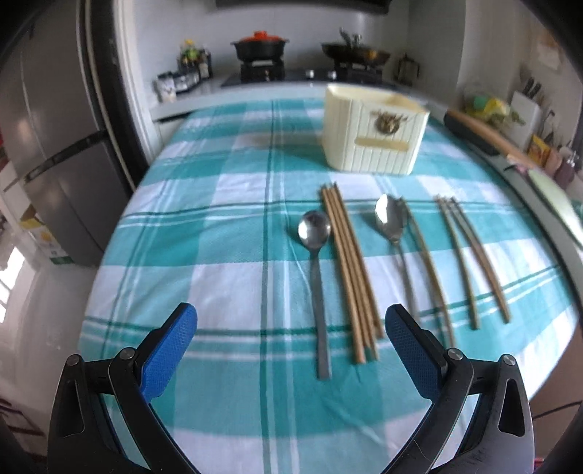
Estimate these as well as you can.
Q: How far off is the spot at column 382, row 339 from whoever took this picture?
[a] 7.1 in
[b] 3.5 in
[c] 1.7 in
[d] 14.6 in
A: a
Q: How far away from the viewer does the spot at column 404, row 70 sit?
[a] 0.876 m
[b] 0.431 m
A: a
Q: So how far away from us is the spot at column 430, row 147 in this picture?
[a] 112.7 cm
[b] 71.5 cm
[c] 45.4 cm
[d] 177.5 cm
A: c
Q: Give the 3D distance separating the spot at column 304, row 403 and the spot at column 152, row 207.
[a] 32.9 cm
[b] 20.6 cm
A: a
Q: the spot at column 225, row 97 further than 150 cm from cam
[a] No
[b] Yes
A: a
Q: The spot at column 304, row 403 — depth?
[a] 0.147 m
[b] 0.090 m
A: a
